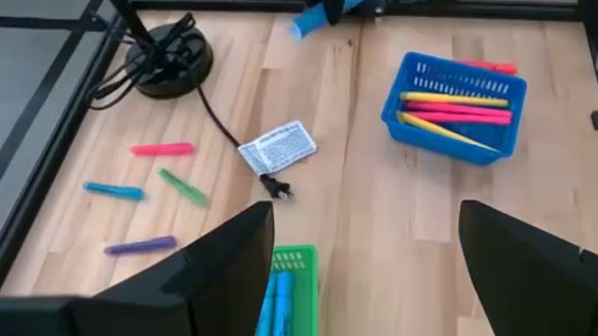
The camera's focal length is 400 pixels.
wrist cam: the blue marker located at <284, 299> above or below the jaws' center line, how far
Down: 23.3 centimeters
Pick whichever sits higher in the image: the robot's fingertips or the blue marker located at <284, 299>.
The robot's fingertips
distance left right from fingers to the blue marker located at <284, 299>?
Left: 6.4 centimeters
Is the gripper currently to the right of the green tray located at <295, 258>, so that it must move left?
Yes
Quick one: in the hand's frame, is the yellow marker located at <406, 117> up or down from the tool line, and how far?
Down: 7.5 centimeters
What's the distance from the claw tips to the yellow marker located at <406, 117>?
40.9 centimeters
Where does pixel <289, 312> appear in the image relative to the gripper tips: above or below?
Below
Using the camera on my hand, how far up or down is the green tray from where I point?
Down: 19.3 centimeters
